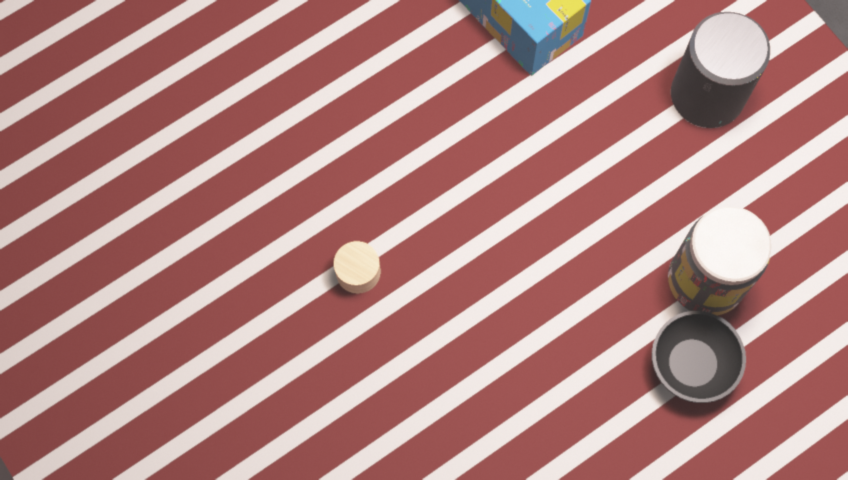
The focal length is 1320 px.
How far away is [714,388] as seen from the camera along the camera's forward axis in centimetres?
120.7

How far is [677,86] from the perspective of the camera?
1272mm

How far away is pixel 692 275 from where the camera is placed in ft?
3.812

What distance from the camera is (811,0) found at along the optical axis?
2.210m

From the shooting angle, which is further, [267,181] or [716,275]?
[267,181]

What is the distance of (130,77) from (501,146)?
377 mm

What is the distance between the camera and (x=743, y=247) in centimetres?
113.9

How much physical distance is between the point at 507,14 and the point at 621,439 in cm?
41.3

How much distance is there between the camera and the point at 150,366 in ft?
4.030

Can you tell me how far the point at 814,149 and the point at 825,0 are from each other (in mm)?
1014

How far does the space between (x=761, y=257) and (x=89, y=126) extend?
0.656m

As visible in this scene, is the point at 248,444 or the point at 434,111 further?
the point at 434,111

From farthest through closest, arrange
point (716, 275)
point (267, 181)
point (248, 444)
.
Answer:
point (267, 181) > point (248, 444) > point (716, 275)

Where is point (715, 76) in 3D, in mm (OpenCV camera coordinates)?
(264, -148, 1196)

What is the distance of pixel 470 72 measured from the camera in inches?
51.89

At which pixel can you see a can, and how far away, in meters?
(720,69), 1.197 meters

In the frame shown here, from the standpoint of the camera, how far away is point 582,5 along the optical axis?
1.256 m

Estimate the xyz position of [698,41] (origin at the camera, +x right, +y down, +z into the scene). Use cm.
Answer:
(25.1, -18.1, 120.5)

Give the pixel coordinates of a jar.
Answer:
[719, 260]
